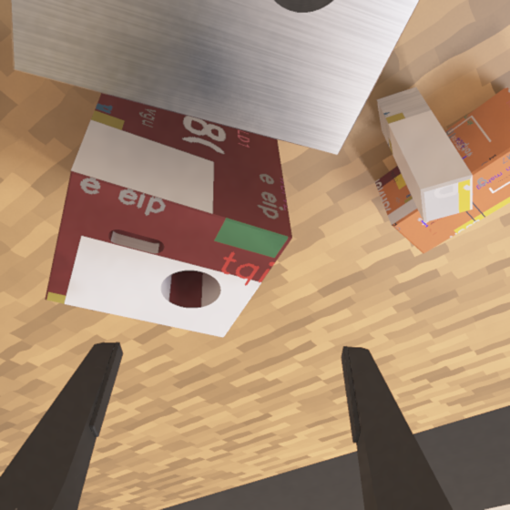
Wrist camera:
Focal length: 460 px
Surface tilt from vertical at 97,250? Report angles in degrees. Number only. 90
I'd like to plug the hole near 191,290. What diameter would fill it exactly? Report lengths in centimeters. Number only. 2
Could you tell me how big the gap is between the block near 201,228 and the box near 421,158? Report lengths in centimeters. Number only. 4
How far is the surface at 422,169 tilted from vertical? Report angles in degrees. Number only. 0
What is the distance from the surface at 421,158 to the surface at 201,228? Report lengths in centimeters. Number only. 7
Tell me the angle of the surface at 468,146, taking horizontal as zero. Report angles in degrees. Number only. 90
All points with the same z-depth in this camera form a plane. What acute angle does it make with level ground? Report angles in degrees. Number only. 46
